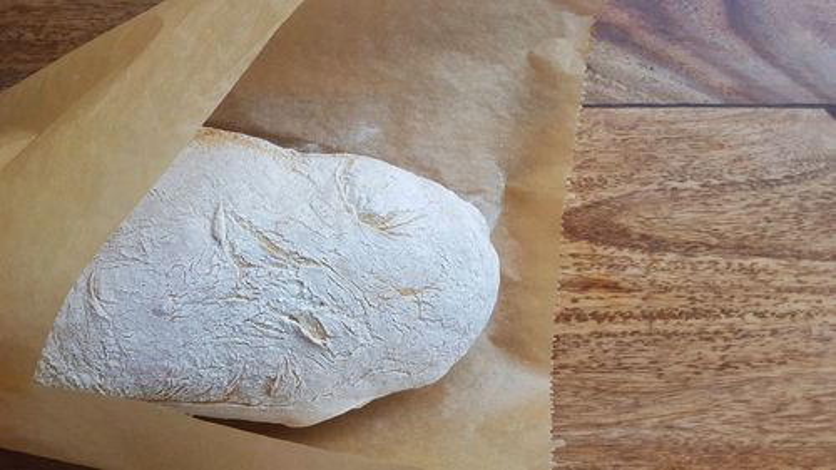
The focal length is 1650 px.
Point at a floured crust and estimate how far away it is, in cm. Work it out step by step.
Location: (276, 286)
Opposite edges: (56, 323), (494, 256)
Size in the image = √((494 − 56)² + (323 − 256)²) = 443 px
Physical size ≈ 21.0 cm
Depth = focal length × physical size / size in the image = 1650 × 21.0 / 443 = 78.2 cm
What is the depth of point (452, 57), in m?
0.89
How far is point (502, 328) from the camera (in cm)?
85.6
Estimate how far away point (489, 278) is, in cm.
82.2
